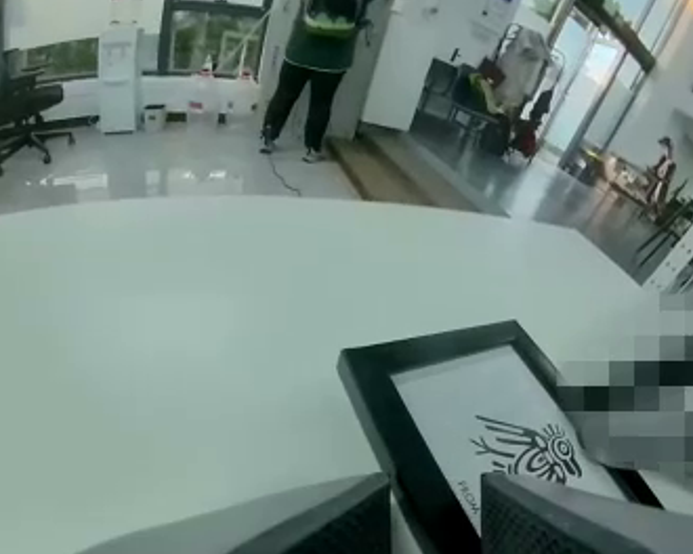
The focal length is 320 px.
Q1. distance camera pixel (427, 124)
A: 3.47 metres
B: 5.01 metres
A1. A: 3.47 metres

Q2. camera to pixel (290, 217) longer than camera to pixel (211, 143)?
A: No
B: Yes
A2. A: No

Q3. Looking at this photo, what's the depth of pixel (280, 177)?
A: 4.29 metres
B: 2.31 metres
A3. B: 2.31 metres

Q4. For this image, determine the depth of pixel (263, 187).
A: 4.47 metres
B: 2.14 metres
A4. B: 2.14 metres

Q5. I want the depth gap: how far behind pixel (301, 187) is pixel (603, 129)?
A: 1.44 metres
B: 2.09 metres
C: 0.99 metres
D: 0.68 metres
A5. B: 2.09 metres

Q6. Could you work out the distance between pixel (290, 217) and pixel (301, 187)?
A: 1.05 metres
B: 1.49 metres
C: 2.11 metres
A6. C: 2.11 metres

